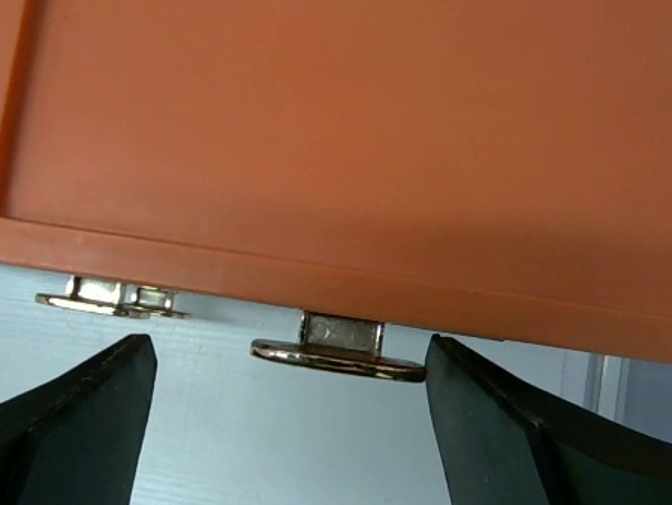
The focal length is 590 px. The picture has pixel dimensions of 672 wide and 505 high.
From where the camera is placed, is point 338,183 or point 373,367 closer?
point 338,183

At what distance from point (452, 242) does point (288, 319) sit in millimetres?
234

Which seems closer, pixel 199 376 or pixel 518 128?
pixel 518 128

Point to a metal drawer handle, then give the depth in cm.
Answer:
(337,351), 13.3 cm

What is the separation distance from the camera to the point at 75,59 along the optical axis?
10.3 cm

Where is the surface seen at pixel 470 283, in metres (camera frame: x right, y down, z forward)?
(0.023, 0.005, 0.103)

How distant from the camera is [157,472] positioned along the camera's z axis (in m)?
0.317

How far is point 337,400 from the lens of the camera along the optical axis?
0.328 m

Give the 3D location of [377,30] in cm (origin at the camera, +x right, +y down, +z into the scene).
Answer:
(0.7, -4.0, 10.7)

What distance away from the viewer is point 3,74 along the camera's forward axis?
10.1 cm

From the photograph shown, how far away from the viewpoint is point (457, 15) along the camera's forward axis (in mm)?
108

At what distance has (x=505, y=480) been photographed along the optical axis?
3.68 inches

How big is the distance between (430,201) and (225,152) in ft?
0.121

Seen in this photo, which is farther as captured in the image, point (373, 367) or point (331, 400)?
point (331, 400)

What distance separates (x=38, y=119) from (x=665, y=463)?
4.23 inches

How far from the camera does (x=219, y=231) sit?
102mm

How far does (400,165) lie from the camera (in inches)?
4.12

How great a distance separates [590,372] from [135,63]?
31.5cm
